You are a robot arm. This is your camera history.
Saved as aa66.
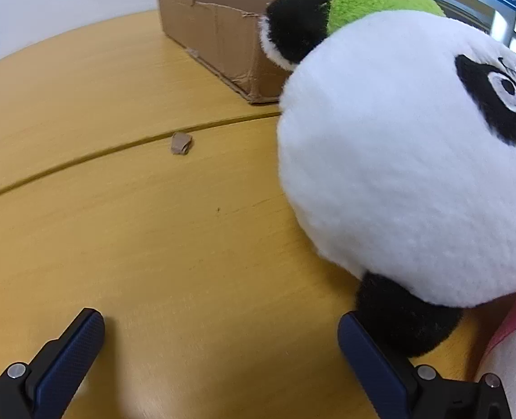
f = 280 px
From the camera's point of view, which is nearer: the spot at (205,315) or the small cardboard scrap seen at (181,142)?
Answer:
spot at (205,315)
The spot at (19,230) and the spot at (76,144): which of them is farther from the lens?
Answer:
spot at (76,144)
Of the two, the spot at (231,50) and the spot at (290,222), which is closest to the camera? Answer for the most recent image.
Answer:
spot at (290,222)
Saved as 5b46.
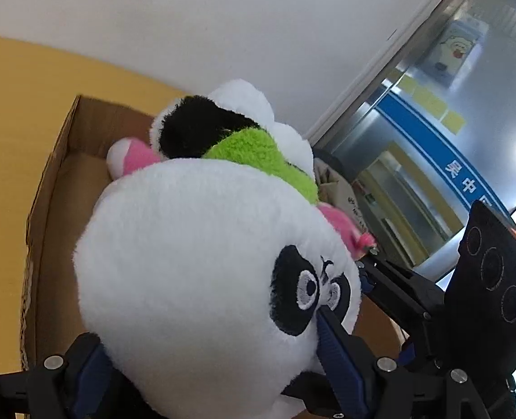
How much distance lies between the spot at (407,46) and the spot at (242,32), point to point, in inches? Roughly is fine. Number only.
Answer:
27
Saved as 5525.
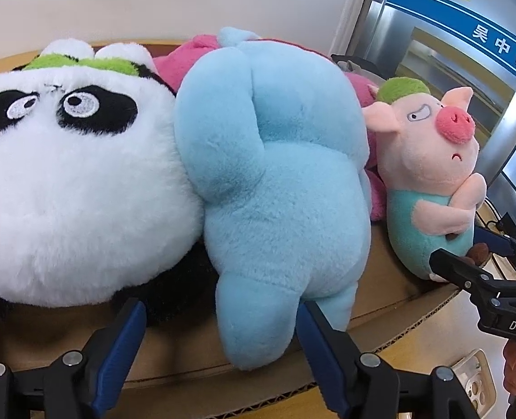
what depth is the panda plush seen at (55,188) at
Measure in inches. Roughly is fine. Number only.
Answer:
3
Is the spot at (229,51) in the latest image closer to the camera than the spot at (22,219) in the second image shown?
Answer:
Yep
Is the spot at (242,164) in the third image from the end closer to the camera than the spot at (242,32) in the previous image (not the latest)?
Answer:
Yep
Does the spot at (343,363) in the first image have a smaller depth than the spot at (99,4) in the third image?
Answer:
Yep
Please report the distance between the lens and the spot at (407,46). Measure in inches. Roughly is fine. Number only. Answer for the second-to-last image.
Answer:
33
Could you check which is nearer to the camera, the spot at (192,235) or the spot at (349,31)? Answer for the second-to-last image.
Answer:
spot at (192,235)
